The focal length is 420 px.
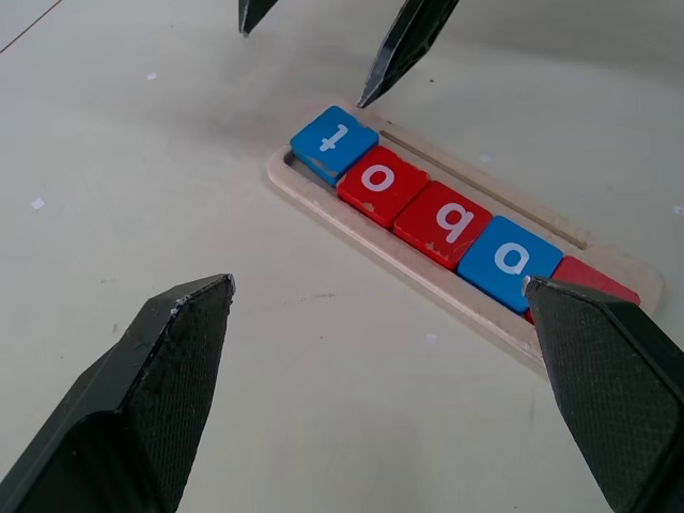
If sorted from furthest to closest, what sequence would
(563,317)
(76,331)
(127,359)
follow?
1. (76,331)
2. (563,317)
3. (127,359)

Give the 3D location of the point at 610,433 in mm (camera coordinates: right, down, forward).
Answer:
(46, 30, 71)

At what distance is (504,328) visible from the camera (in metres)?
0.161

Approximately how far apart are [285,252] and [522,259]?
0.096m

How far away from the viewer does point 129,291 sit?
0.580 ft

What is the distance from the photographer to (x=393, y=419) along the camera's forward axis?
0.481 ft

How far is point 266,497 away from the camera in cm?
13.3

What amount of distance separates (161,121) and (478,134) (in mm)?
165

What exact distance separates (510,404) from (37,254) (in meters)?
0.207

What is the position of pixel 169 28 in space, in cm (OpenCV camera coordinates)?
(-10.5, -14.1, 25.3)

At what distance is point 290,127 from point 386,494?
17.2 centimetres

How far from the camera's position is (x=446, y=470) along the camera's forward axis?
139mm

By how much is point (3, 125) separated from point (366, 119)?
0.635 feet

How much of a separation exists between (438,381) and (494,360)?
0.023 meters

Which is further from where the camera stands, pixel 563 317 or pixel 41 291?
pixel 41 291

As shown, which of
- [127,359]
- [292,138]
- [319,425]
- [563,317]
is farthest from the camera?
[292,138]

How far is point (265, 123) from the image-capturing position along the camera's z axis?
0.220m

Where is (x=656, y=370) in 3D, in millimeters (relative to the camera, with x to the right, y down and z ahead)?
(46, 16, 61)

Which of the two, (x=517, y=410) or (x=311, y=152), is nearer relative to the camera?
(x=517, y=410)

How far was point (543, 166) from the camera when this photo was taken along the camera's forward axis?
0.199 metres

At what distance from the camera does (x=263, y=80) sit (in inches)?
9.19

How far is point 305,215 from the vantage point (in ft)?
0.626

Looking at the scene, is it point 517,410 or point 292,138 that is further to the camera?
point 292,138
